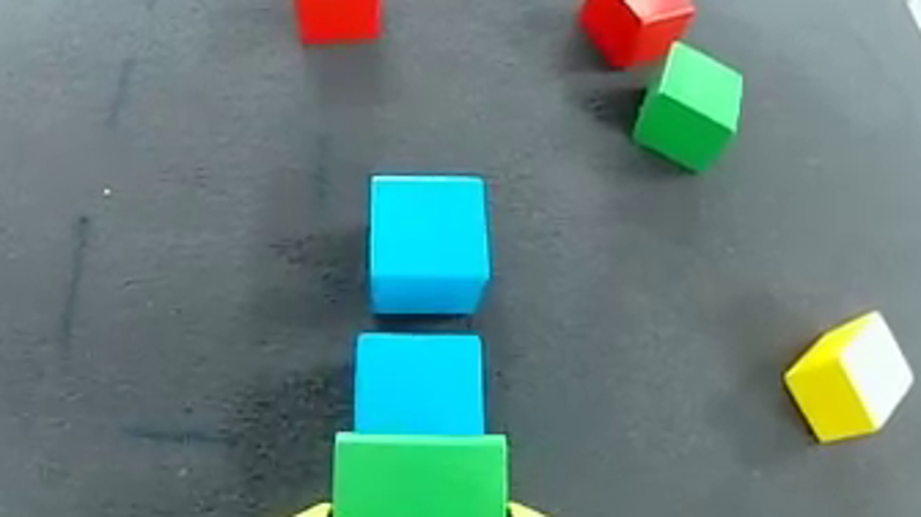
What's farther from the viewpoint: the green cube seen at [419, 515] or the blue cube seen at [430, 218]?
blue cube
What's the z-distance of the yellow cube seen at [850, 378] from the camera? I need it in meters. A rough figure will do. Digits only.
0.14
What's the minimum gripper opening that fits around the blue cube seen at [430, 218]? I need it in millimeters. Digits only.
30
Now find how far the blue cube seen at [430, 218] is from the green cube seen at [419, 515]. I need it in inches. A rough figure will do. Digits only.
3
